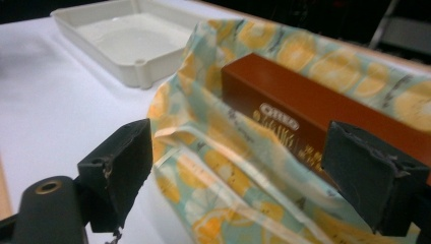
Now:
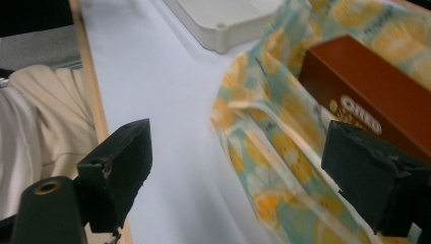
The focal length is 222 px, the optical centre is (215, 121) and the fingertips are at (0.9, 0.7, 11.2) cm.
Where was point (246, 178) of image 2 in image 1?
[184, 207]
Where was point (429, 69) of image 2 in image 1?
[322, 71]
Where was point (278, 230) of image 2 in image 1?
out of view
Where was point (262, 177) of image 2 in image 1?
[201, 201]
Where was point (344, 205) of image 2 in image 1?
[284, 208]
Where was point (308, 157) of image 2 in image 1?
[242, 168]
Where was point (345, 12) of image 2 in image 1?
[249, 37]
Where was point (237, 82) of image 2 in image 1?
[162, 112]
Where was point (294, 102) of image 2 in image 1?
[218, 118]
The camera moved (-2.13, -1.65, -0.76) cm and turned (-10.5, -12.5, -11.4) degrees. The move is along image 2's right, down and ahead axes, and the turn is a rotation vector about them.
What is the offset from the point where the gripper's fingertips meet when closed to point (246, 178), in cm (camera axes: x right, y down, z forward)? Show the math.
Same point in image 1: (184, 207)
Lens distortion: small
Corrected for the turn = (184, 207) rotated by (10.5, 12.5, 11.4) degrees = (221, 160)
Disparity in x = 221 - 246 = -25 px
Pixels from centre = 221 - 215 = 6 px
Depth = (focal length * move right - pixels from centre * move ahead) / disparity = (222 * (-2.13) - 6 * (-0.76)) / (-25) = (-472.86 - (-4.56)) / (-25) = -468.3 / (-25) = 18.7 cm
Right of the camera = (x - centre x) * depth / focal length = (246 - 215) * 18.7 / 222 = 2.6 cm
Down from the camera = (y - centre y) * depth / focal length = (178 - 121) * 18.7 / 222 = 4.8 cm
Offset = (right, down, depth) - fingertips = (2.6, 4.8, 18.7) - (0.9, 0.7, 11.2) = (1.7, 4.1, 7.5) cm
Between the fingers? no
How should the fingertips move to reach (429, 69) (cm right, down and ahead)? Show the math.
Same point in image 1: (322, 71)
Lens distortion: small
Corrected for the turn = (322, 71) rotated by (10.5, 12.5, 11.4) degrees = (413, 47)
Disparity in y = 47 - 69 = -22 px
Pixels from centre = 47 - 121 = -74 px
Depth = (focal length * move down - pixels from centre * move ahead) / disparity = (222 * (-1.65) - (-74) * (-0.76)) / (-22) = (-366.3 - 56.24) / (-22) = -422.54 / (-22) = 19.2 cm
Right of the camera: about 18.7 cm
Down from the camera: about -4.5 cm
Offset = (right, down, depth) - fingertips = (18.7, -4.5, 19.2) - (0.9, 0.7, 11.2) = (17.8, -5.2, 8.0) cm
Between the fingers? no
